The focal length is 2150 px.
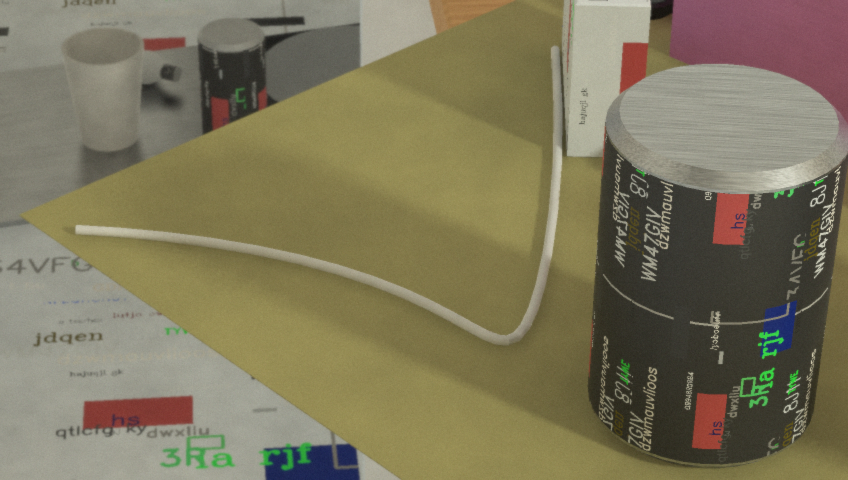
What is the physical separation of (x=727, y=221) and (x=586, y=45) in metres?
0.202

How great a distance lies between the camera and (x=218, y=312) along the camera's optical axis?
2.463 feet

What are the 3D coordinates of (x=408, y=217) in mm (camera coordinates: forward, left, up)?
(804, 6, 8)

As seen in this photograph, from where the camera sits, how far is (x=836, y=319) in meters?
0.751

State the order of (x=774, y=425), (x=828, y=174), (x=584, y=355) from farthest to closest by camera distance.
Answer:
(x=584, y=355) > (x=774, y=425) > (x=828, y=174)

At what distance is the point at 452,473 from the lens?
678 mm

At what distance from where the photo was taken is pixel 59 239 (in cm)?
78.9

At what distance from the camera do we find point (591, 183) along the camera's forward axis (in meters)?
0.826

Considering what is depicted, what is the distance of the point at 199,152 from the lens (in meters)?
0.842

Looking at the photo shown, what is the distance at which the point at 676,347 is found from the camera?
654 millimetres

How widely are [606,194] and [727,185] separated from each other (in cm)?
4.7

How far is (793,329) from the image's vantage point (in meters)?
0.655

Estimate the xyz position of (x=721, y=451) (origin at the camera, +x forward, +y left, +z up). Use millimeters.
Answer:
(672, -93, -66)

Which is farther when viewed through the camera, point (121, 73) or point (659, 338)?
point (121, 73)

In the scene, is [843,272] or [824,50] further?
[824,50]

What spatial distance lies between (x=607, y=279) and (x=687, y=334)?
3.2cm

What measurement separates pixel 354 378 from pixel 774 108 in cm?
17.0
